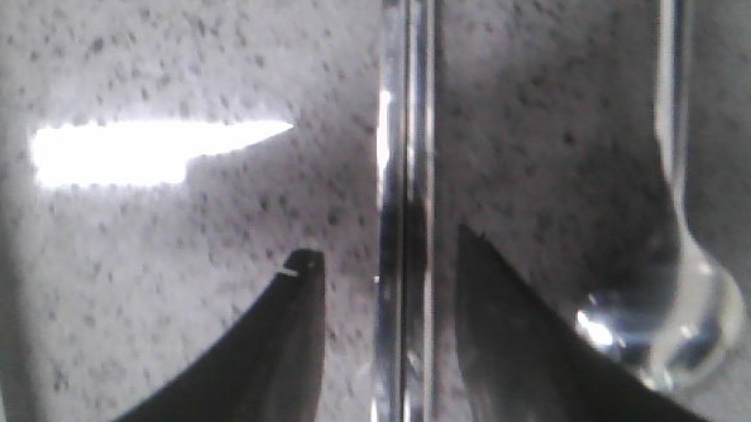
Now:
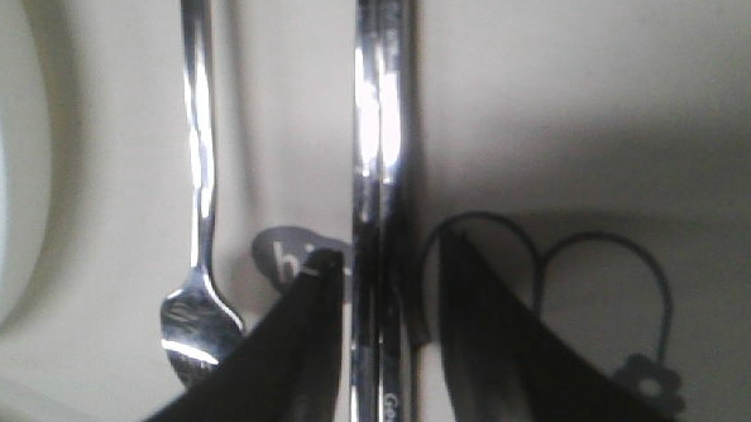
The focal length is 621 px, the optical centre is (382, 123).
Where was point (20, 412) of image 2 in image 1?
out of view
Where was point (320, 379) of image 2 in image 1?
on the gripper
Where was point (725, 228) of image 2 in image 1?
out of view
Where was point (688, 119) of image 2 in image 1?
out of view
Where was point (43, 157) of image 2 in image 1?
out of view
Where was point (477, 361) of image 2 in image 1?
on the gripper
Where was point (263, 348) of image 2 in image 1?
on the gripper
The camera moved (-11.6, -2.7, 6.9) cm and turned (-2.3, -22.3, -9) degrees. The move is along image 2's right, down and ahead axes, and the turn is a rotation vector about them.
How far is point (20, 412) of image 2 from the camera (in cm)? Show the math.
Same point in image 1: out of view, so can't triangulate
Estimated depth ≈ 20.1 cm
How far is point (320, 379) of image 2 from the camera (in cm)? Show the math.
Same point in image 1: it moves with the camera, so can't triangulate
Estimated depth ≈ 8.9 cm
